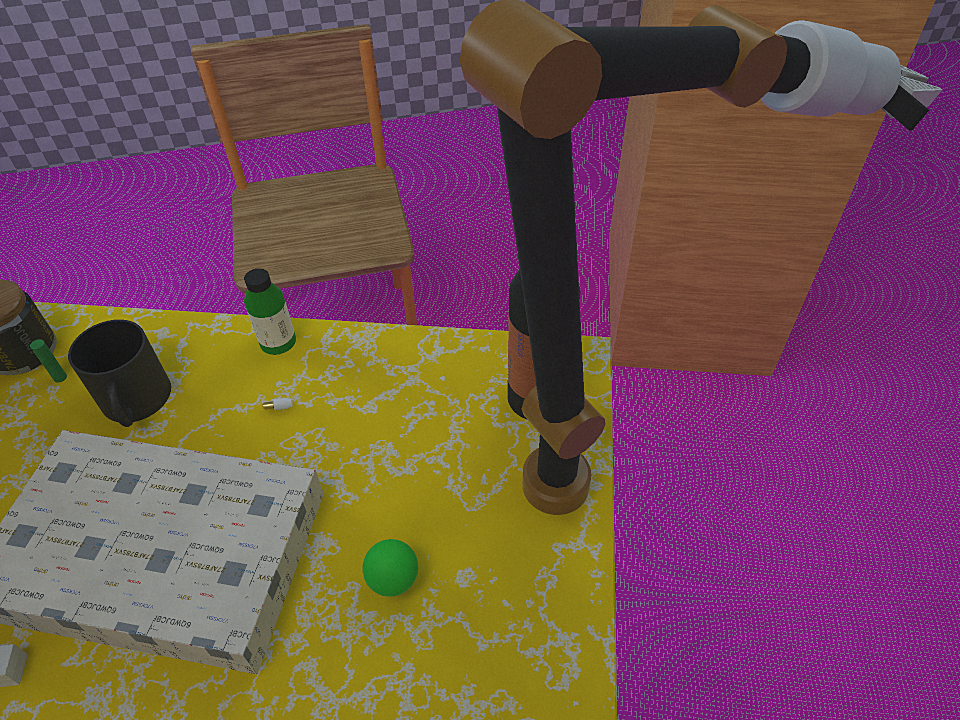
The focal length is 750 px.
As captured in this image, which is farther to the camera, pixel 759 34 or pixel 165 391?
pixel 165 391

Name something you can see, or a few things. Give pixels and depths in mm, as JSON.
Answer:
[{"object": "ball", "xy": [390, 567], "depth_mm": 742}, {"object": "plug", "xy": [278, 404], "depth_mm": 928}]

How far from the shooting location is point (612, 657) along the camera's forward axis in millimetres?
734

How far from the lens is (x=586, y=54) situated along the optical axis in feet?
1.368

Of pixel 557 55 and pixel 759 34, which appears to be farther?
pixel 759 34

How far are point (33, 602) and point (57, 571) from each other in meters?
0.034

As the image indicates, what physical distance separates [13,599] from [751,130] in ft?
4.960

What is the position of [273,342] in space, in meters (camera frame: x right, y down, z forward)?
(-0.269, -0.023, 0.979)

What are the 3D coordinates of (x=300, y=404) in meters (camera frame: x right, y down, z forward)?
(-0.225, 0.056, 0.943)

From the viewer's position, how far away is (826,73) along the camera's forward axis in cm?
61.5

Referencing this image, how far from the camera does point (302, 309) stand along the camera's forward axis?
237.8 cm

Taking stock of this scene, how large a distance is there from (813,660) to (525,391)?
1196mm

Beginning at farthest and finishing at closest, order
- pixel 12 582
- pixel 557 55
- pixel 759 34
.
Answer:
pixel 12 582, pixel 759 34, pixel 557 55

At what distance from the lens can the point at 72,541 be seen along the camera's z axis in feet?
2.518

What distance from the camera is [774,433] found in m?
2.038

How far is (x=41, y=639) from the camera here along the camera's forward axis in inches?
29.76

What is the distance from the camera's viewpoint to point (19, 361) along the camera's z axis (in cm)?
96.3

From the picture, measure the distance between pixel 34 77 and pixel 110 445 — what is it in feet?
7.867
